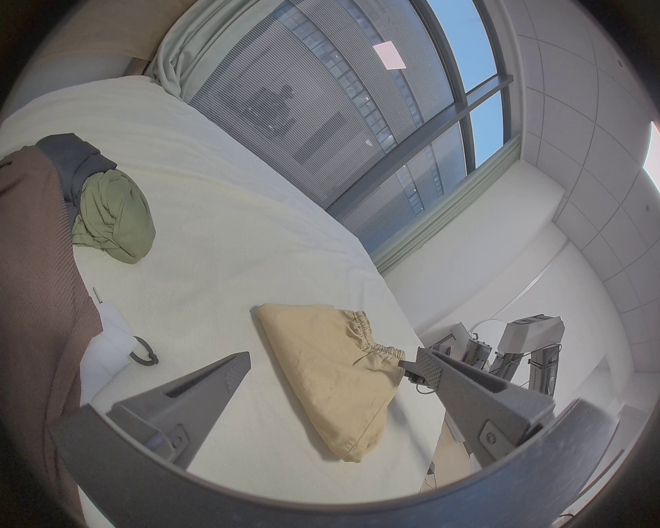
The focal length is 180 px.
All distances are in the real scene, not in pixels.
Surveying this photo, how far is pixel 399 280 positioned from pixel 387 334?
169.9 centimetres

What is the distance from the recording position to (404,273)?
2.157 meters

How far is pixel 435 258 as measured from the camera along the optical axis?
2.005 meters

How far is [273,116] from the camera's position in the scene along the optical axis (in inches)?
33.65

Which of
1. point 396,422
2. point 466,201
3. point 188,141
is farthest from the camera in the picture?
point 466,201

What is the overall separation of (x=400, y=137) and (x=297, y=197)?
1.073 m

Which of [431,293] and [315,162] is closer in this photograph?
[315,162]

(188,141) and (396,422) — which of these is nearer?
(396,422)

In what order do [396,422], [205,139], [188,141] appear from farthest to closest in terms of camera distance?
[205,139], [188,141], [396,422]

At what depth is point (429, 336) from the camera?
83.16 inches

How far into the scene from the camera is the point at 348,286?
0.638 m

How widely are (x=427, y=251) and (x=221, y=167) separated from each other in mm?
2231

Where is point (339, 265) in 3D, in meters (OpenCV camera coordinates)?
(0.039, 0.001, 0.714)

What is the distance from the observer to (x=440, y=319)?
1.989 metres

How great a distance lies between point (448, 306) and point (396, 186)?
5.125 ft

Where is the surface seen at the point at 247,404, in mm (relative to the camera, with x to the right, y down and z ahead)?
(-92, 157, 158)

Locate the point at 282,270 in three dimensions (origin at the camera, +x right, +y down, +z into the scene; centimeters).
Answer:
(-10.4, 1.2, 38.4)

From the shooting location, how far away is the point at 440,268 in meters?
1.980

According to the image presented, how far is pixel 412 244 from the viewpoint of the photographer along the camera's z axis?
6.379 feet

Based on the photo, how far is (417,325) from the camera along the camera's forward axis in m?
2.076

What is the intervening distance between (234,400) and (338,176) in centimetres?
148.5

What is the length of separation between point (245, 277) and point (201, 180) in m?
0.263

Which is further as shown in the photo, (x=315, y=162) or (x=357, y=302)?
(x=315, y=162)
